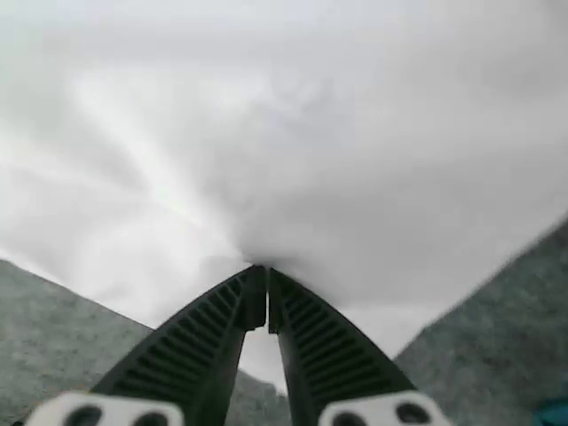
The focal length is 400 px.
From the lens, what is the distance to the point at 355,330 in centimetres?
9.9

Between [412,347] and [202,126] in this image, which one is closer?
[202,126]

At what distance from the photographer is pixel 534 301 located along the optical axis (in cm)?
12.8

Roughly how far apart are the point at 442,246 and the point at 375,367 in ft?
0.158

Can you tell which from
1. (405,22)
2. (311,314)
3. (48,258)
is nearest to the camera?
(405,22)

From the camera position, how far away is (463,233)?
11.6cm

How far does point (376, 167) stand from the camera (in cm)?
10.7

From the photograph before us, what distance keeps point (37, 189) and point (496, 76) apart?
133 millimetres

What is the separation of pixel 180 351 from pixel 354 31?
8.3 centimetres

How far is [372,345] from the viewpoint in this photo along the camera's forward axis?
0.309 feet

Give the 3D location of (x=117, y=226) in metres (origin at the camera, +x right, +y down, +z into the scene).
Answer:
(-0.057, 0.004, 0.130)

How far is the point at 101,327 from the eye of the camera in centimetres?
16.3

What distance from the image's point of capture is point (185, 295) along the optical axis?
0.478ft

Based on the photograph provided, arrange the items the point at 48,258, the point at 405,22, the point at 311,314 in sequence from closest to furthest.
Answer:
the point at 405,22, the point at 311,314, the point at 48,258

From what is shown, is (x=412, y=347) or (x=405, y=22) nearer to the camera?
(x=405, y=22)

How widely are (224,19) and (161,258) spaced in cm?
8.1

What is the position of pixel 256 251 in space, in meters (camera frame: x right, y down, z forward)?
(-0.012, 0.012, 0.130)

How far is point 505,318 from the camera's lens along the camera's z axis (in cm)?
13.4

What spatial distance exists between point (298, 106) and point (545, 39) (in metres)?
0.056

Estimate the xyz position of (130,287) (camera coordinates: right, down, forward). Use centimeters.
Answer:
(-5.9, 2.7, 14.7)

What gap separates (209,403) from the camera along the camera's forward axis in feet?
0.275

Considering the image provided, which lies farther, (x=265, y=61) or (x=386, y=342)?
(x=386, y=342)
